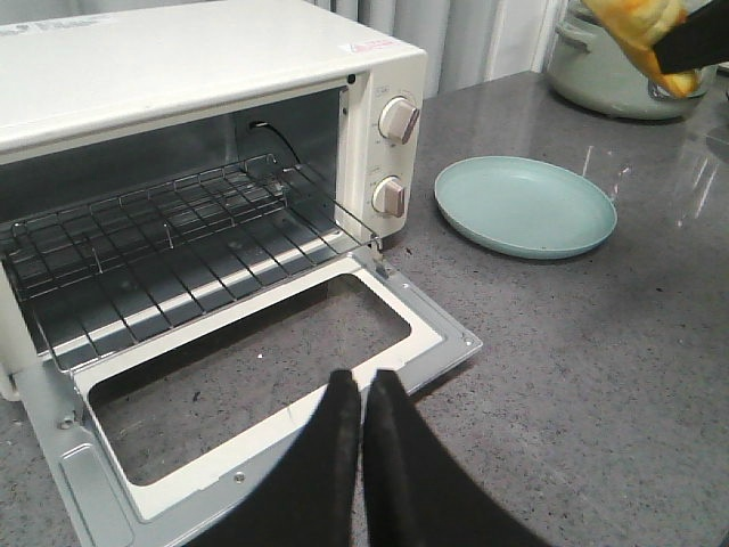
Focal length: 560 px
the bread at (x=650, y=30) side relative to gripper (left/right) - right
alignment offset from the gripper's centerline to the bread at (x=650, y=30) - right 18.1 cm, up 7.7 cm
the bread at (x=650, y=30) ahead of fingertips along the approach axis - 27.6 cm
